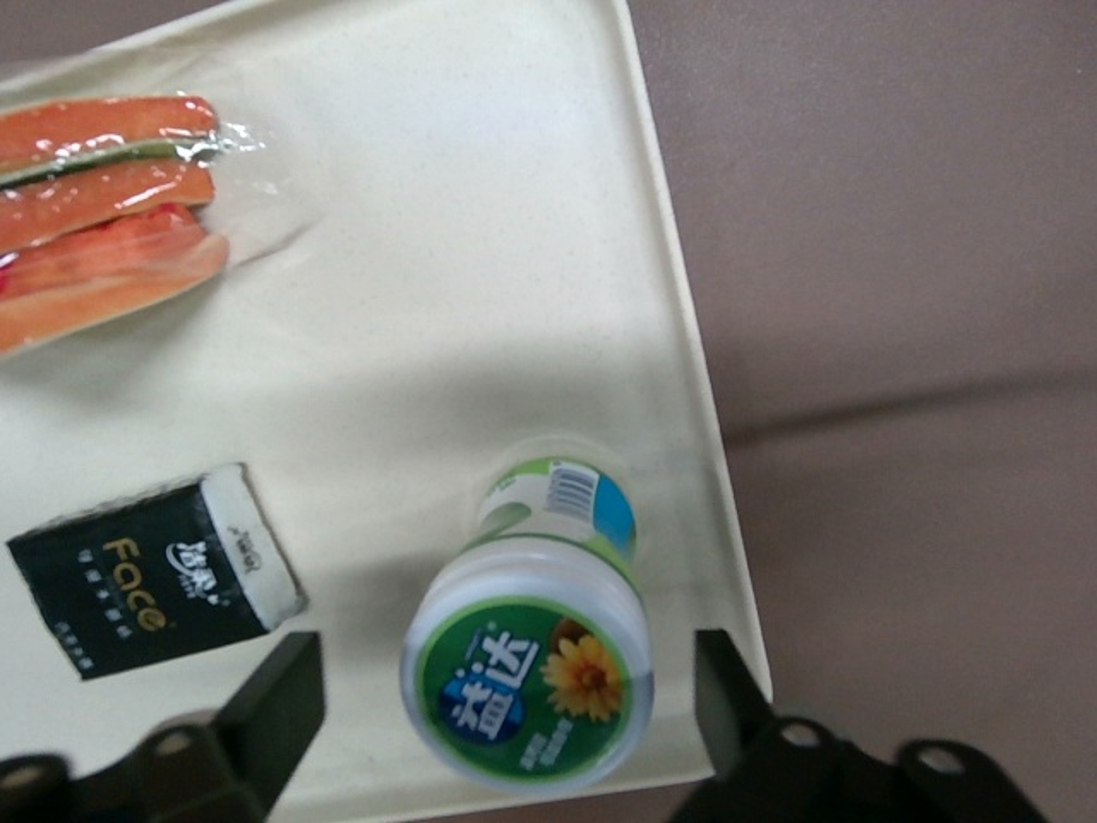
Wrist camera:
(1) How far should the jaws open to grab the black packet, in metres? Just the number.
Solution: 0.052
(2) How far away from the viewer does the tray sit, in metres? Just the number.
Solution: 0.203
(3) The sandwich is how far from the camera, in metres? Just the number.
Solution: 0.164
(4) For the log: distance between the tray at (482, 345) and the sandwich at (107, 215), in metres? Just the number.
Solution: 0.102
